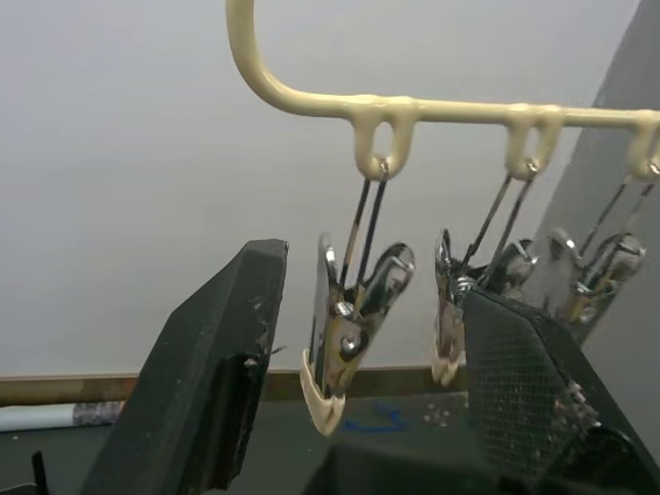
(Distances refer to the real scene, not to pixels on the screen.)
Q1. What's the straight distance from point <254, 372> over to point <530, 309>? Answer in a sentence.
A1. I'd say 5.3cm.

Q2. Point <241, 279> vs point <636, 156>, which is nearer the lens? Answer in a sentence.
A2. That's point <241, 279>.

Q3. When you look at this photo, can you tell me which of the two, point <235, 11> or point <530, 309>, is positioned farther away from the camera that took it? Answer in a sentence.
A3. Point <235, 11> is deeper.

